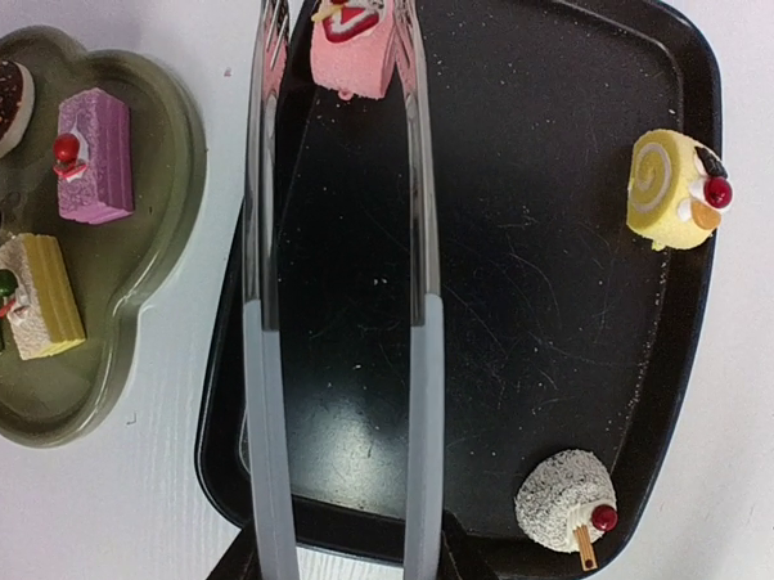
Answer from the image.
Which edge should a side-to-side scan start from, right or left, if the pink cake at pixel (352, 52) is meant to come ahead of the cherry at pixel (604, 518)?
left
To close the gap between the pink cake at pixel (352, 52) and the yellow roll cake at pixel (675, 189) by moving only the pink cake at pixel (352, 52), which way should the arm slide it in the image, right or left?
right
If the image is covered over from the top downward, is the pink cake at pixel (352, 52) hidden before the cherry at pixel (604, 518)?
yes
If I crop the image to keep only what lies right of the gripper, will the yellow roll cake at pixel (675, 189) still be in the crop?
yes
